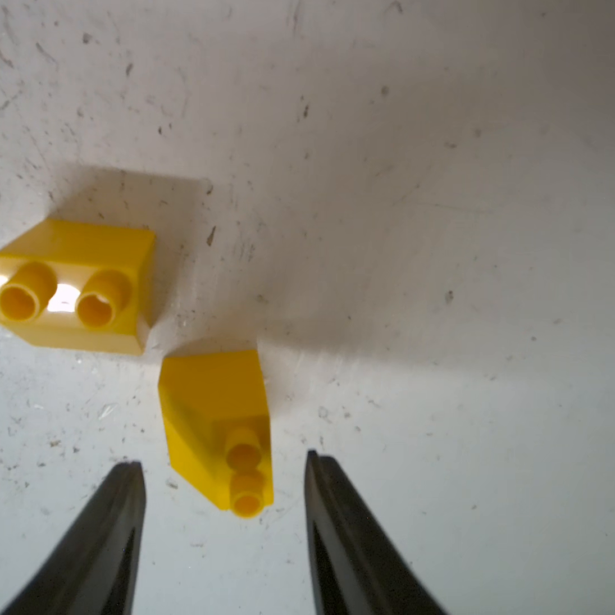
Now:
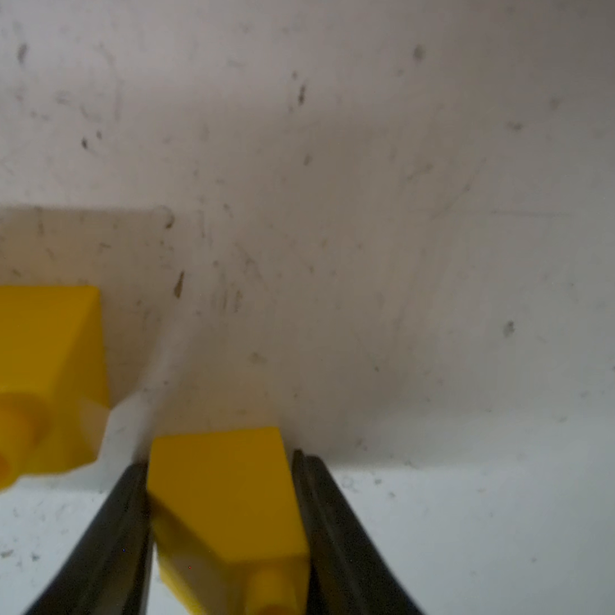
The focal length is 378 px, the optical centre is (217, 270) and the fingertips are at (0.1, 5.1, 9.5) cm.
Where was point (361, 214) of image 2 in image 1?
[342, 197]
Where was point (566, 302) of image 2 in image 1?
[492, 280]
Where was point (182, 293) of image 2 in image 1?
[213, 242]
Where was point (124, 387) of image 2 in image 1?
[163, 311]
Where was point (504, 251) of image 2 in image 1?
[445, 235]
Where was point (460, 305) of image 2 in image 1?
[412, 273]
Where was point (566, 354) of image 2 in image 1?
[493, 323]
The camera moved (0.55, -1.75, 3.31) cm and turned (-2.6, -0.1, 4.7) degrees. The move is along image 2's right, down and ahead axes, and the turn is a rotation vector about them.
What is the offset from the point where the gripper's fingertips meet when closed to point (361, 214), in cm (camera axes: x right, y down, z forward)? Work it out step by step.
In image 1: (342, 197)
Lens distortion: small
Corrected for the turn = (342, 197) rotated by (2.6, 0.1, -4.7) degrees = (337, 169)
Parallax in y = 169 − 214 = -45 px
Pixels from centre = 169 − 270 = -101 px
Depth = (focal length × move down − pixels from centre × move ahead) / parallax = (378 × (-1.75) − (-101) × 3.31) / (-45) = (-661.5 − (-334.31)) / (-45) = -327.19 / (-45) = 7.3 cm
Right of the camera = (x − centre x) × depth / focal length = (361 − 217) × 7.3 / 378 = 2.8 cm
Down from the camera = (y − centre y) × depth / focal length = (214 − 270) × 7.3 / 378 = -1.1 cm
Offset = (right, down, depth) − fingertips = (2.8, -1.1, 7.3) − (0.1, 5.1, 9.5) = (2.7, -6.2, -2.2) cm
Would closing now pinch that exact spot? no
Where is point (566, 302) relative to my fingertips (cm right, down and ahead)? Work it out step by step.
In image 1: (492, 280)
Lens distortion: small
Corrected for the turn = (492, 280) rotated by (2.6, 0.1, -4.7) degrees = (493, 240)
Parallax in x = 493 − 566 = -73 px
Pixels from centre = 493 − 217 = 276 px
Depth = (focal length × move right − pixels from centre × move ahead) / parallax = (378 × 0.55 − 276 × 3.31) / (-73) = (207.9 − 913.56) / (-73) = -705.66 / (-73) = 9.7 cm
Right of the camera = (x − centre x) × depth / focal length = (566 − 217) × 9.7 / 378 = 9.0 cm
Down from the camera = (y − centre y) × depth / focal length = (302 − 270) × 9.7 / 378 = 0.8 cm
Offset = (right, down, depth) − fingertips = (9.0, 0.8, 9.7) − (0.1, 5.1, 9.5) = (8.9, -4.3, 0.2) cm
Would closing now pinch that exact spot? no
